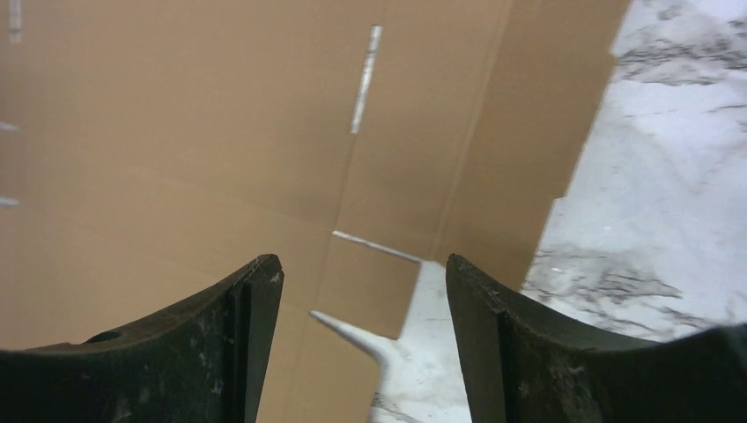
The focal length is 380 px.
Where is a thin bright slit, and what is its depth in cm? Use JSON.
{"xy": [377, 28], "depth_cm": 20.7}
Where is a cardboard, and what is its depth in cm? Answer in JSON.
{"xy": [188, 165], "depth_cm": 25.3}
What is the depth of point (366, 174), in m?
0.225
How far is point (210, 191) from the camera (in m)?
0.252
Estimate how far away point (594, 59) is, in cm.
18.7
